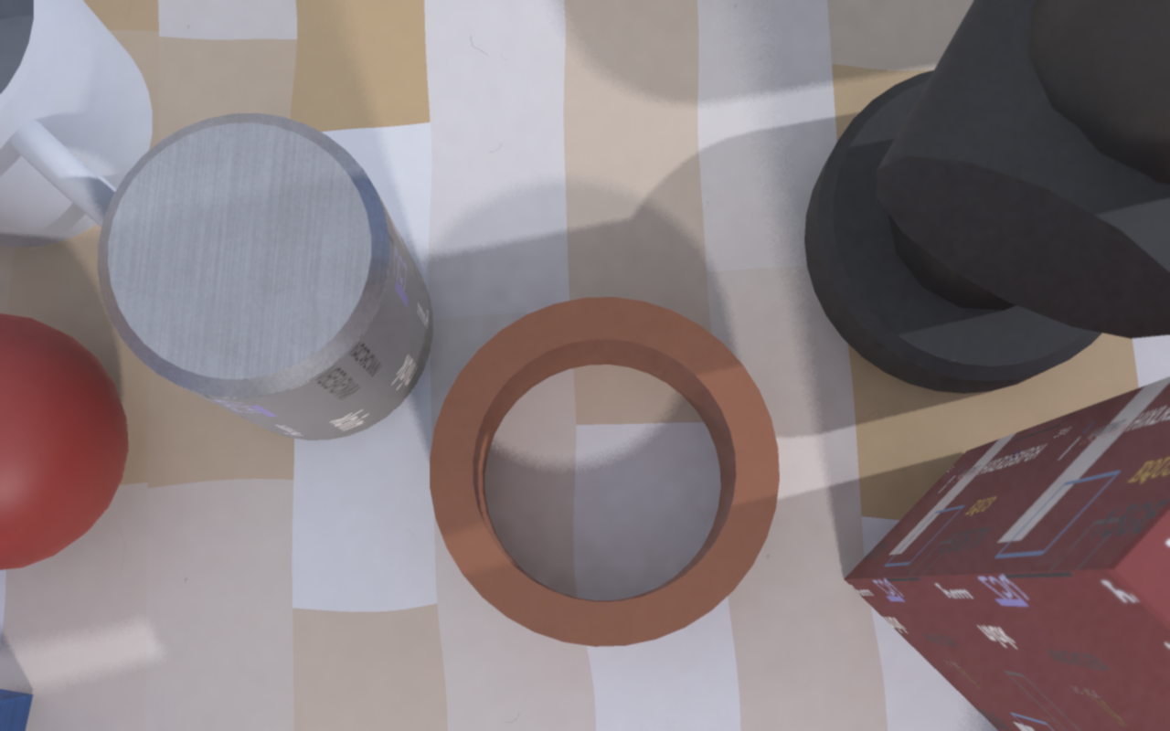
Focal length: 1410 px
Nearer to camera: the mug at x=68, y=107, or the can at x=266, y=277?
The can.
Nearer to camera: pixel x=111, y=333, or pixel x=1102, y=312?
Pixel x=1102, y=312.
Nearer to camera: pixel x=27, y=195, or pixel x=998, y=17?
Pixel x=998, y=17.
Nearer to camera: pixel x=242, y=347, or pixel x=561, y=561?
Pixel x=242, y=347.
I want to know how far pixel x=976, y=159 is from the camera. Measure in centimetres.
Approx. 29.5 centimetres.
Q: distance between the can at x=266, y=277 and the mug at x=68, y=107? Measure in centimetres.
Approx. 10.1 centimetres.
